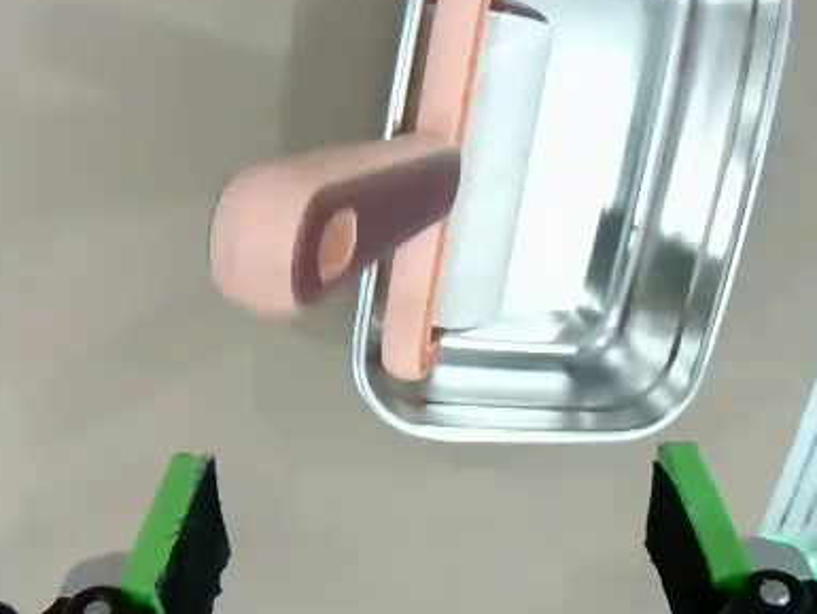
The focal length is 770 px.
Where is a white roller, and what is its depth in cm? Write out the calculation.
Location: (508, 88)
Edges: (462, 327), (522, 16)
Size in the image = sqrt((522 - 462)**2 + (327 - 16)**2) = 317 px
True size ~ 9.9 cm
Distance from the camera = focal length * true size / size in the image = 770 * 9.9 / 317 = 24.0 cm
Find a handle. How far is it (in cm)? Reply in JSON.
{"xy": [302, 222], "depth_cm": 11.4}
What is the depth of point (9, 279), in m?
0.254
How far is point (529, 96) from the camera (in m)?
0.235
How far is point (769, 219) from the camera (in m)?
0.318
